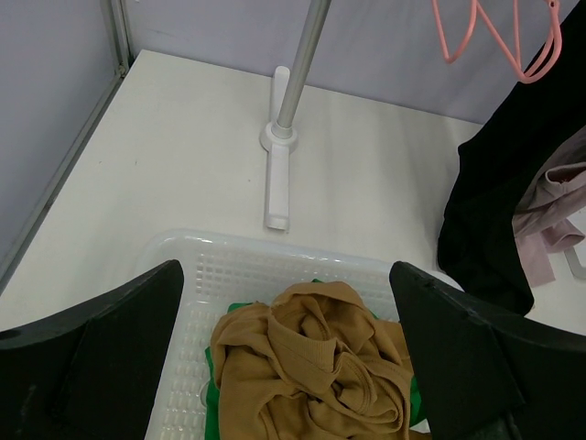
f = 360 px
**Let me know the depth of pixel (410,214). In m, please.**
0.583

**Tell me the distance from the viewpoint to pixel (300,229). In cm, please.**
52.3

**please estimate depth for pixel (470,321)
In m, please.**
0.086

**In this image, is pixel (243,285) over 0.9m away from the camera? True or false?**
false

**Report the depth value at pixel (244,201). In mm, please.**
530

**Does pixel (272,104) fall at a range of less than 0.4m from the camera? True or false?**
false

